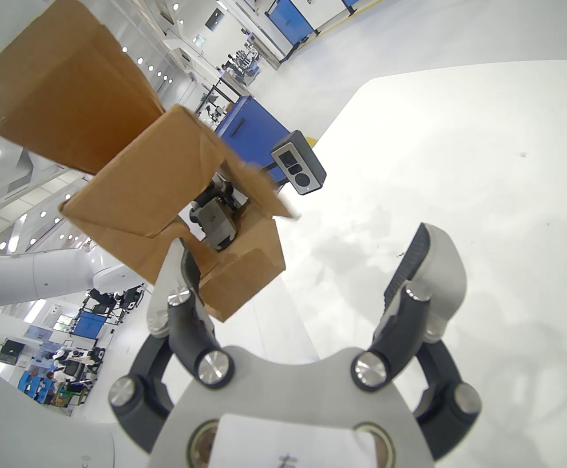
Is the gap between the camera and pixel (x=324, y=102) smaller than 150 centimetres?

No.

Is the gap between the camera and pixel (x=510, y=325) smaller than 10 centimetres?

No.

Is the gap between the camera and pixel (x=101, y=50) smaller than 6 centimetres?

No.

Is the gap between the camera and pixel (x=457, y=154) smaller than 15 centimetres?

No.

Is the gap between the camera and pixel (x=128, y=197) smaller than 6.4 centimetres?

No.

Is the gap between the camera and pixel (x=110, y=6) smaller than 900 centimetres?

Yes.

